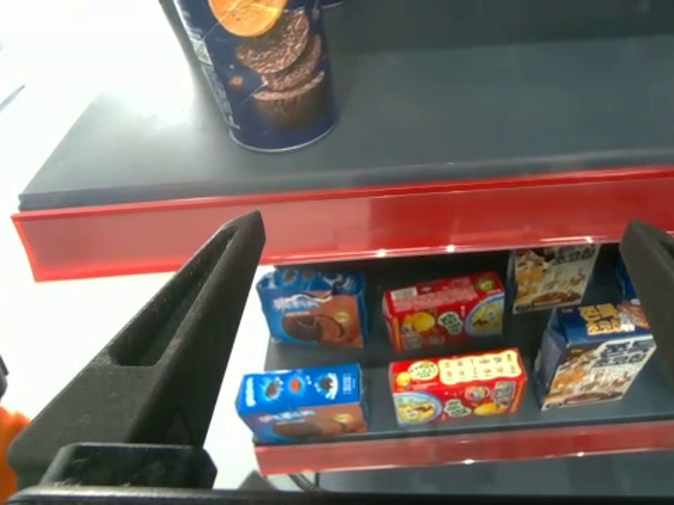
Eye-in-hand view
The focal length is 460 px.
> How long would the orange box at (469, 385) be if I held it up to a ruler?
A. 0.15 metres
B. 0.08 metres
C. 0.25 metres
A. 0.15 metres
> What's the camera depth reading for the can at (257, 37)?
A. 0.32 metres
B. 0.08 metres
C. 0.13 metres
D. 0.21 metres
D. 0.21 metres
